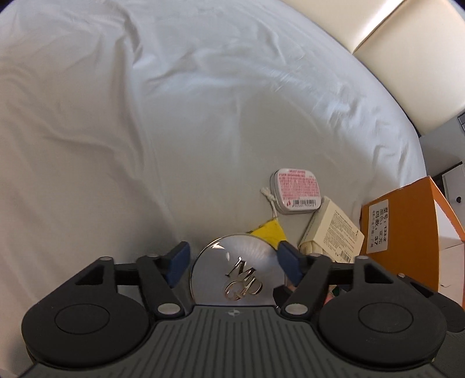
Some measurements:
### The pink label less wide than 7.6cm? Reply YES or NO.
YES

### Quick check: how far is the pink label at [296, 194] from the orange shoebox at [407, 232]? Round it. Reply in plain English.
About 14cm.

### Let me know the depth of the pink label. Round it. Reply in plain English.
Close to 22cm.

